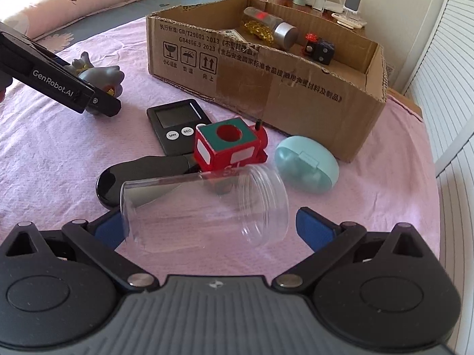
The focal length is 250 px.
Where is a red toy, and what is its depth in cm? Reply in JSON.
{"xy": [227, 143], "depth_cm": 16.0}
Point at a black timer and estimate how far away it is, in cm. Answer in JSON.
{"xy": [174, 120], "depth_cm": 22.9}
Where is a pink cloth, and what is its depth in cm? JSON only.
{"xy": [33, 162], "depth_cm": 18.5}
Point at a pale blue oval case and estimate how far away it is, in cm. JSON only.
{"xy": [305, 165], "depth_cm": 19.4}
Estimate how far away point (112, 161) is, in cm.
19.9
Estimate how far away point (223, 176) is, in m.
0.15
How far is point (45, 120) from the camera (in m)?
0.22
